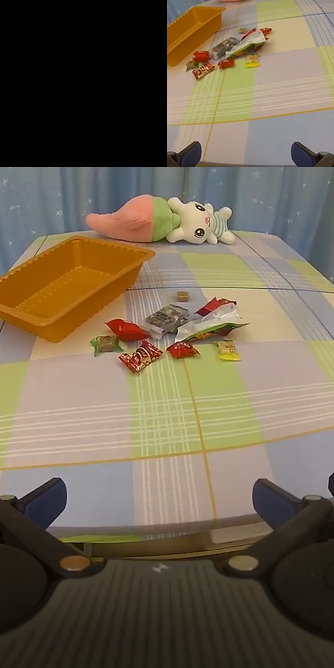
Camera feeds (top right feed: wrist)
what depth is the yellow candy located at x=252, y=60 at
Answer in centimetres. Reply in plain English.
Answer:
The estimated depth of the yellow candy located at x=252, y=60 from the camera is 37.9cm.
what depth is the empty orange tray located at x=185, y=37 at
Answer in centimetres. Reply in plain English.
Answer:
The estimated depth of the empty orange tray located at x=185, y=37 from the camera is 44.6cm.
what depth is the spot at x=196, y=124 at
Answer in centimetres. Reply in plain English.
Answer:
The estimated depth of the spot at x=196, y=124 from the camera is 31.1cm.
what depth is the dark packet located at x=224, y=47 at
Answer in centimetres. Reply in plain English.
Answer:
The estimated depth of the dark packet located at x=224, y=47 from the camera is 43.1cm.
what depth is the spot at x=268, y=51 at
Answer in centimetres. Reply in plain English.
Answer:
The estimated depth of the spot at x=268, y=51 from the camera is 40.3cm.
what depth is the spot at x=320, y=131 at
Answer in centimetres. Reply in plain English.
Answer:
The estimated depth of the spot at x=320, y=131 from the camera is 23.9cm.
